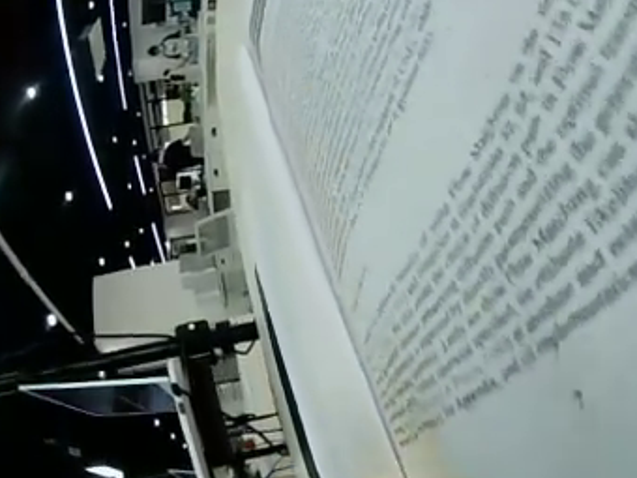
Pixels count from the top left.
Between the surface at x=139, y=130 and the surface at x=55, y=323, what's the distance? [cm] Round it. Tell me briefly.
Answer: Straight-line distance, the surface at x=139, y=130 to the surface at x=55, y=323: 322 cm.
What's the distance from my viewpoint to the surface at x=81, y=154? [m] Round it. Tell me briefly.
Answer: The camera sees the surface at x=81, y=154 at a depth of 4.62 m.
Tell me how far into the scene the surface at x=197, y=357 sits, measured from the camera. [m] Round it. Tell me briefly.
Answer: Seen from the camera, the surface at x=197, y=357 lies at a depth of 0.59 m.
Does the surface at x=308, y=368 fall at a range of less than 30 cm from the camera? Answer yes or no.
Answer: Yes
